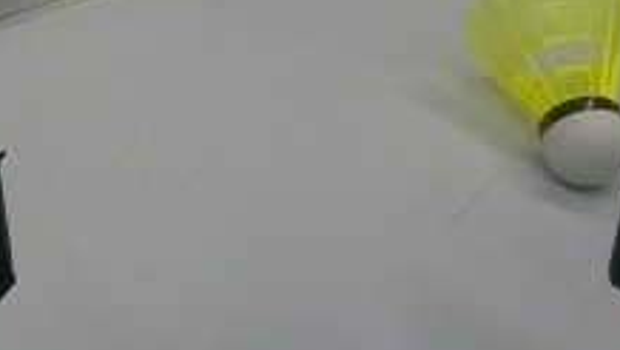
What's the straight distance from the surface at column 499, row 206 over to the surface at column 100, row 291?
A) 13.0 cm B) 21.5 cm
A) 13.0 cm
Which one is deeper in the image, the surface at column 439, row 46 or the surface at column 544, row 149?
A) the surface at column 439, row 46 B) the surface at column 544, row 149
A) the surface at column 439, row 46
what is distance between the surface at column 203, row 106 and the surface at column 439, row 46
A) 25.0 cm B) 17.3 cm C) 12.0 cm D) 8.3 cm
C) 12.0 cm
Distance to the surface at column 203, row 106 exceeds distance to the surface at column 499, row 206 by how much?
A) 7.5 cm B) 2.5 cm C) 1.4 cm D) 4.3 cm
D) 4.3 cm
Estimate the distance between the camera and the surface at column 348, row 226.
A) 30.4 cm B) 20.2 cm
B) 20.2 cm
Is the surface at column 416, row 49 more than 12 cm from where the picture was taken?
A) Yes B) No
A) Yes
